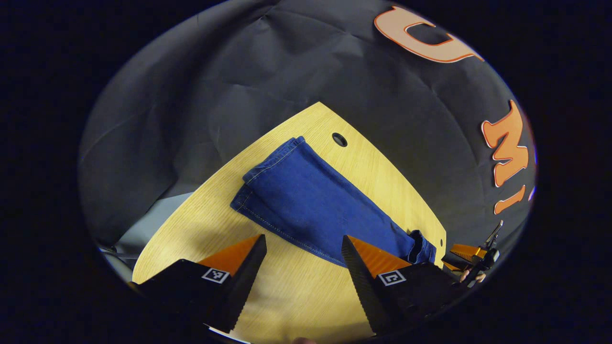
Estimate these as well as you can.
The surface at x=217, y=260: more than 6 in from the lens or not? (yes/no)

no

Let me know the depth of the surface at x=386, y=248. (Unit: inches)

10.3 in

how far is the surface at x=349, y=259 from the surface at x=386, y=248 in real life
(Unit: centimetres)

22.3 cm

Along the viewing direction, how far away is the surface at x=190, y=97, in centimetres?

30.6 cm

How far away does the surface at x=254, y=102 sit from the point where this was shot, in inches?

15.4 in

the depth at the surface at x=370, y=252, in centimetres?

10.2 cm

